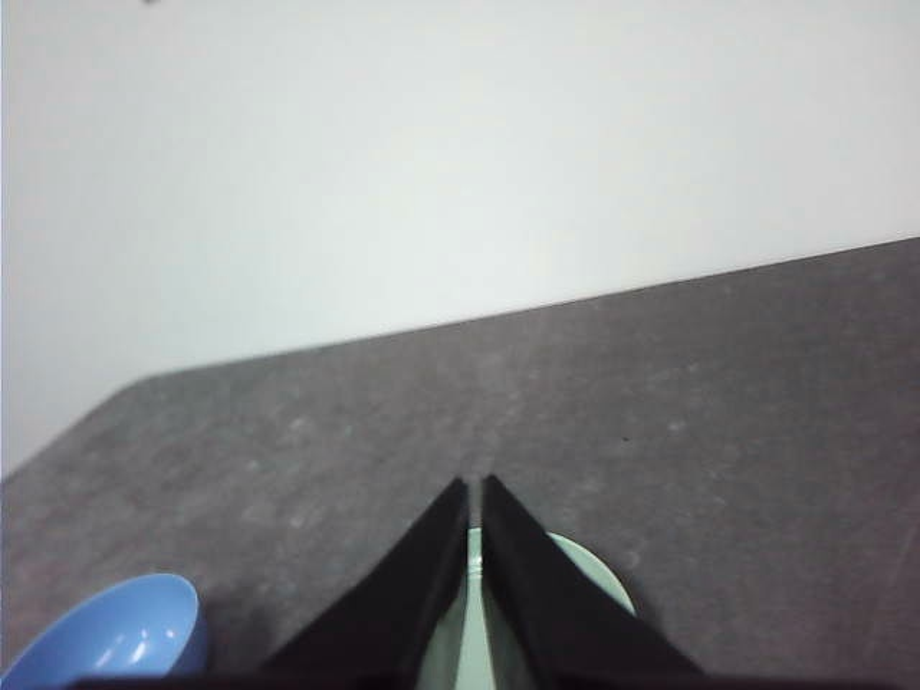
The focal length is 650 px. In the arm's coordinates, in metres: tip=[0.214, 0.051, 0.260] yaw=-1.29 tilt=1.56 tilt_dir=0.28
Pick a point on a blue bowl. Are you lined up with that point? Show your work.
Blue bowl: at (141, 626)
Where the gripper would land if lowered vertically: below the picture
Offset right in the picture ≈ -0.315 m
Offset up in the picture ≈ 0.252 m
Picture right, in the arm's axes = (cos(yaw), sin(yaw)) = (cos(-1.29), sin(-1.29)) = (0.277, -0.961)
Picture up, in the arm's axes = (-sin(yaw), cos(yaw)) = (0.961, 0.277)
Move = offset right × picture right + offset up × picture up = -0.315 × (0.277, -0.961) + 0.252 × (0.961, 0.277) = (0.155, 0.373) m
Target = tip + move = (0.214, 0.051) + (0.155, 0.373) = (0.369, 0.424) m
Distance to move = √(0.155² + 0.373²) = 0.404 m
Lined up (within 0.02 m)? 0.404 ≥ 0.02, so no
